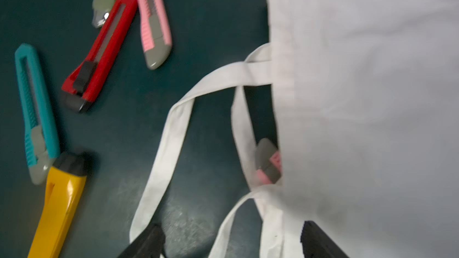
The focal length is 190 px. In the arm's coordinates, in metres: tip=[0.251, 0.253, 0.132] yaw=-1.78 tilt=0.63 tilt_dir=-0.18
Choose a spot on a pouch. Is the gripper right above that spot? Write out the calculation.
Pouch: at (373, 110)
Spot straight below the gripper: (231, 197)
Offset right in the image ~ 0.137 m
Offset up in the image ~ 0.084 m
Image right, in the arm's axes = (cos(yaw), sin(yaw)) = (cos(-1.78), sin(-1.78)) = (-0.208, -0.978)
Image up, in the arm's axes = (-sin(yaw), cos(yaw)) = (0.978, -0.208)
Move = offset right * image right + offset up * image up = 0.137 * (-0.208, -0.978) + 0.084 * (0.978, -0.208) = (0.054, -0.151) m
Target = tip + move = (0.251, 0.253) + (0.054, -0.151) = (0.305, 0.102) m
Distance to move = sqrt(0.054**2 + (-0.151)**2) = 0.160 m
Lined up (within 0.02 m)? 0.160 >= 0.02, so no
